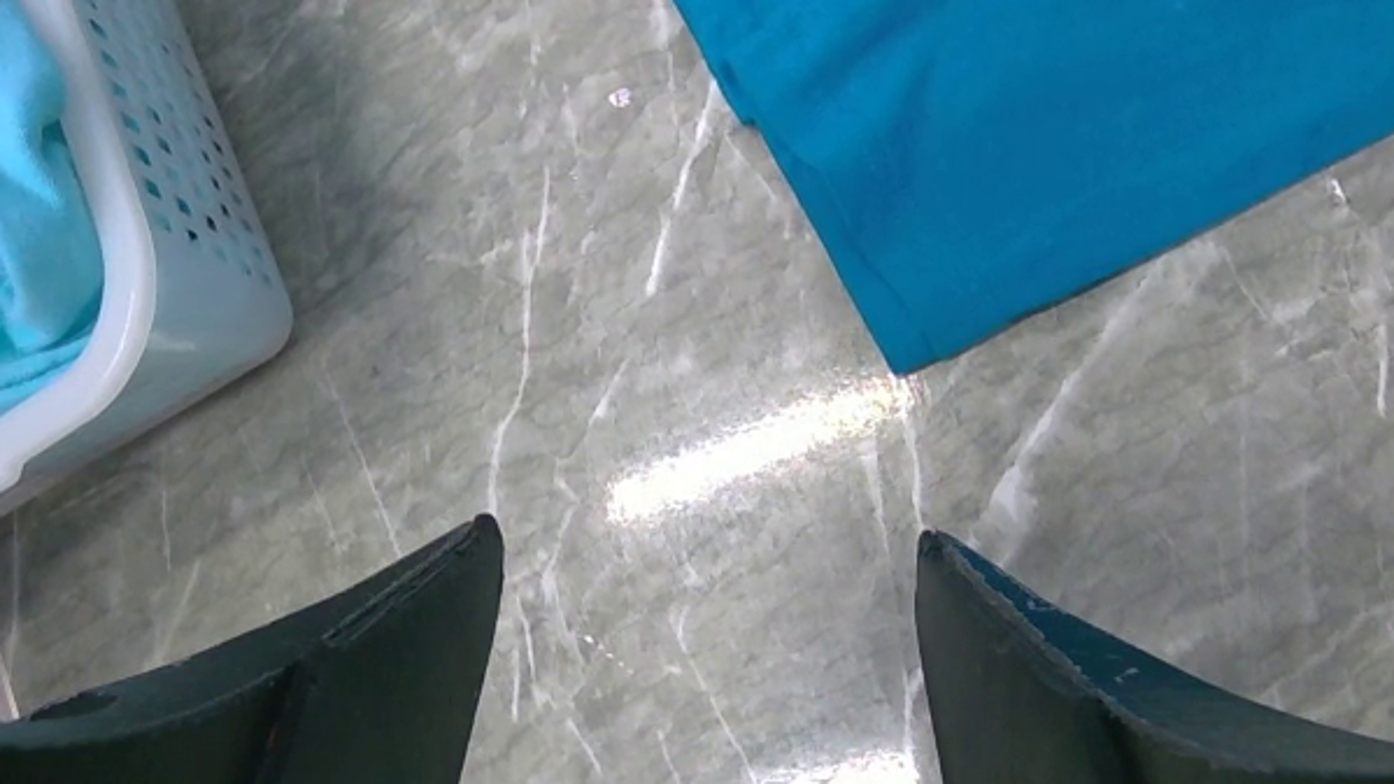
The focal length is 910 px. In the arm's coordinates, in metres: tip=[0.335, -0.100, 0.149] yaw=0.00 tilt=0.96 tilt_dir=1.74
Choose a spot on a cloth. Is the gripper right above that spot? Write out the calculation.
Cloth: pixel (1011, 84)
Going straight down, the gripper lands at: (831, 525)
Gap right in the picture ≈ 0.055 m
Gap up in the picture ≈ 0.130 m
Picture right, in the arm's axes = (cos(yaw), sin(yaw)) = (cos(0.00), sin(0.00)) = (1.000, 0.000)
Picture up, in the arm's axes = (-sin(yaw), cos(yaw)) = (0.000, 1.000)
Move = gap right × picture right + gap up × picture up = 0.055 × (1.000, 0.000) + 0.130 × (0.000, 1.000) = (0.055, 0.130) m
Goal = tip + move = (0.335, -0.100) + (0.055, 0.130) = (0.390, 0.030) m
Distance to move = √(0.055² + 0.130²) = 0.141 m
Lined up (within 0.02 m)? 0.141 ≥ 0.02, so no
